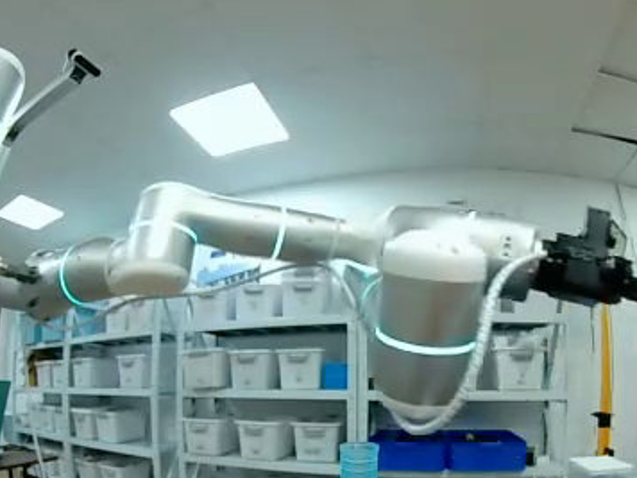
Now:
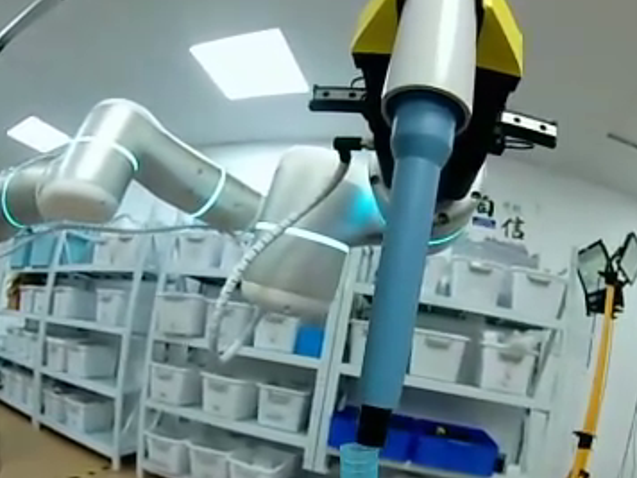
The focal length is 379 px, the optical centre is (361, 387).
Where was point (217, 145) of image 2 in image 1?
hidden
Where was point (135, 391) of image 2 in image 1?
[170, 448]
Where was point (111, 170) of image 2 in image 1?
[178, 247]
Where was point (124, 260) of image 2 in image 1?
[139, 325]
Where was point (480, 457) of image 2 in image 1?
[510, 454]
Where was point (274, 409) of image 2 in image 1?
[311, 444]
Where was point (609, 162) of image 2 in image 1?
[577, 153]
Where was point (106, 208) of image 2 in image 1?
[181, 282]
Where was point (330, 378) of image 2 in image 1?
[359, 407]
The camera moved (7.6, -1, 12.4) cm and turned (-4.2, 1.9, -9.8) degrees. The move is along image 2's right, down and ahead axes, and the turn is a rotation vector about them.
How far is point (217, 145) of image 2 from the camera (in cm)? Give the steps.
Match in image 1: hidden, so can't triangulate
Depth by eye ≈ 255.0 cm
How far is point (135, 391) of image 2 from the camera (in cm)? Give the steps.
Match in image 1: (170, 448)
Lens distortion: too large to triangulate
Depth by eye ≈ 234.1 cm
